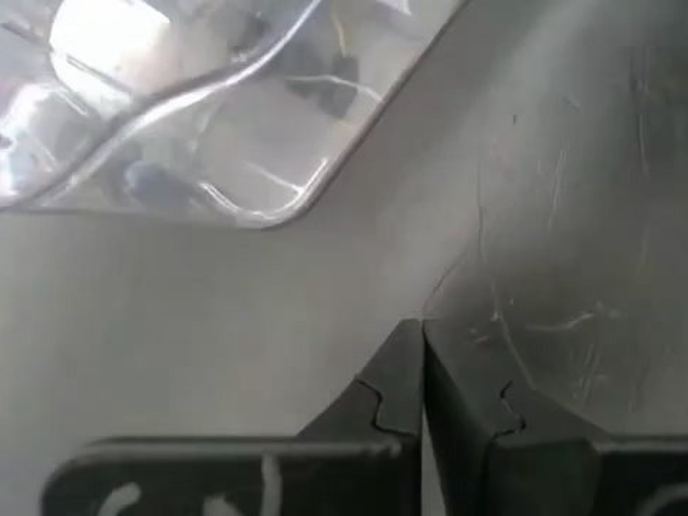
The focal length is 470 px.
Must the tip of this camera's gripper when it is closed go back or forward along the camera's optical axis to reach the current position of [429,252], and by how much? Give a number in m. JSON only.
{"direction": "forward", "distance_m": 0.056}

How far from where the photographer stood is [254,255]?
18.3cm

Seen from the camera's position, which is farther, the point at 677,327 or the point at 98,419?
the point at 98,419

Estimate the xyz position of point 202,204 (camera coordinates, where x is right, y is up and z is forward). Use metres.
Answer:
(-0.056, 0.021, 0.190)

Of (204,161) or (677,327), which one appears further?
(204,161)

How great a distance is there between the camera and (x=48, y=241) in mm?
208

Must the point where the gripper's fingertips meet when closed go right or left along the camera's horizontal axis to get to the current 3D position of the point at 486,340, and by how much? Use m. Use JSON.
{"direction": "right", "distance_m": 0.031}

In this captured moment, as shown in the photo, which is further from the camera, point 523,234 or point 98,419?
point 98,419

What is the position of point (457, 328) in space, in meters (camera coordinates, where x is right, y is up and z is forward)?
(0.040, -0.025, 0.160)

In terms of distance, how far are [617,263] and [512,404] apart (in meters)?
0.109

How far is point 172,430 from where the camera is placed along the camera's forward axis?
0.185 meters

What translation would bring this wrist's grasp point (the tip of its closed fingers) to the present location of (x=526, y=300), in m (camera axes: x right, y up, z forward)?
(0.044, 0.006, 0.046)

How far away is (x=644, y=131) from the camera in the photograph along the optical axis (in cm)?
14.8

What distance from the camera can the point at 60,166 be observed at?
20.8 cm

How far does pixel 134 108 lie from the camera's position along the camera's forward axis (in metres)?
0.203

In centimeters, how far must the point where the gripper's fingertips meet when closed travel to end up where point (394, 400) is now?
4.3

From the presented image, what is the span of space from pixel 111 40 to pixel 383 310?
16.5cm

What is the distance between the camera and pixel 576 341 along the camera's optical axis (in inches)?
5.87

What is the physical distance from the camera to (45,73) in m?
0.215

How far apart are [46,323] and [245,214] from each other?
0.331 ft

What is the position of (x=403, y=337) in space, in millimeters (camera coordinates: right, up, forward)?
(12, -16, 93)

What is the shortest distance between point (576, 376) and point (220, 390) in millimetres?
130

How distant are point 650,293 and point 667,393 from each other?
33mm

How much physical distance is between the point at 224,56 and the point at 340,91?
0.175ft

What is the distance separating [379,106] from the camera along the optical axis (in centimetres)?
17.3
